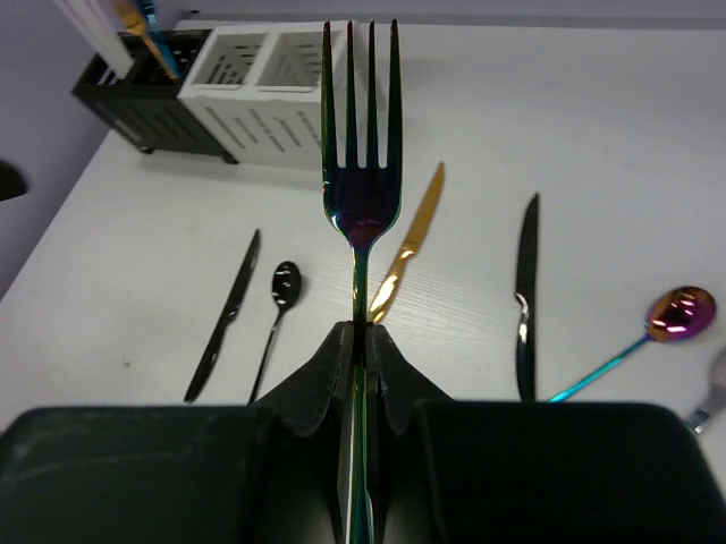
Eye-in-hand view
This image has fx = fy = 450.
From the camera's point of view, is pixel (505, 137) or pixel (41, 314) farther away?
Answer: pixel (41, 314)
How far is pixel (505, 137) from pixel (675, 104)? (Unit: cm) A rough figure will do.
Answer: 17 cm
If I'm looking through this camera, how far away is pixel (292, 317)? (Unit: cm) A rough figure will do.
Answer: 49 cm
